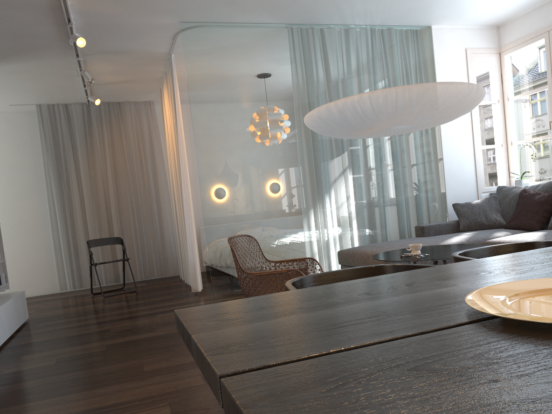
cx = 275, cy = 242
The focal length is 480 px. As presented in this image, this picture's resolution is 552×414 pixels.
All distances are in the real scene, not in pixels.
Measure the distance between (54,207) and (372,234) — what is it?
4669mm

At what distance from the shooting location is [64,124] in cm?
700

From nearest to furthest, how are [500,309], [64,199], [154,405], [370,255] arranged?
[500,309], [154,405], [370,255], [64,199]

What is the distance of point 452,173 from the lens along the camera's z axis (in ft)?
18.4

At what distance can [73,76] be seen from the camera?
5.84 m

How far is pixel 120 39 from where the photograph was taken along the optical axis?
4837mm

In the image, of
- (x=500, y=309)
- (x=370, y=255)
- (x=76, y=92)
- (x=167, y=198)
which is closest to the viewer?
(x=500, y=309)

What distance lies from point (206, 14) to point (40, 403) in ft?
11.9

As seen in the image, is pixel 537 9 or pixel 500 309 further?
pixel 537 9

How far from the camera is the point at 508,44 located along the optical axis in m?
5.63

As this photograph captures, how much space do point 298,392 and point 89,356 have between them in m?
3.25

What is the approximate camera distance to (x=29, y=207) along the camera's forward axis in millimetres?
7184

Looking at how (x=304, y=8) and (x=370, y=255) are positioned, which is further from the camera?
(x=304, y=8)

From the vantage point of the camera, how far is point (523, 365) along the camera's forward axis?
21.8 inches

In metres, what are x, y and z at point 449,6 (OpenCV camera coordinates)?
(1.80, -2.45, 4.94)

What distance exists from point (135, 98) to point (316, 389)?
7.32 metres

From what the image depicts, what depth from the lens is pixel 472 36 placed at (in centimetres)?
564

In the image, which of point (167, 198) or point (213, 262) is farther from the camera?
point (167, 198)

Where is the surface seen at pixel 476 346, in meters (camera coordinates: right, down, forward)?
(0.27, 0.14, 0.64)

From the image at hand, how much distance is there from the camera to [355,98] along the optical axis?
340 centimetres

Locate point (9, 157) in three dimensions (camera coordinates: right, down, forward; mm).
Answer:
(-3953, -1274, 7083)

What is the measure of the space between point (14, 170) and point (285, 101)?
4.57 meters

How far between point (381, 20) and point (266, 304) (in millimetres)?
4915
